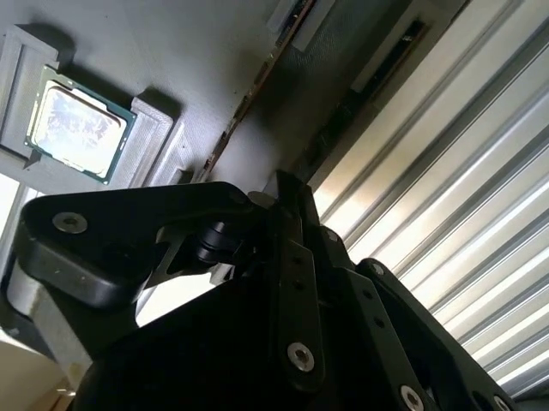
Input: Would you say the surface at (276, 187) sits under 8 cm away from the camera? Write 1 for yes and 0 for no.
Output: 0
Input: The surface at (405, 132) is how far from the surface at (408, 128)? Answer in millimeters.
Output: 2
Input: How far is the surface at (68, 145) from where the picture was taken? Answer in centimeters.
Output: 14.0
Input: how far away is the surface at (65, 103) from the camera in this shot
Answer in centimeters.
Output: 13.1
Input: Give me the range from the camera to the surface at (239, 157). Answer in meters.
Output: 0.154
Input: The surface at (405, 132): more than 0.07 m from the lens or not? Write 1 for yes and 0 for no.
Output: 1
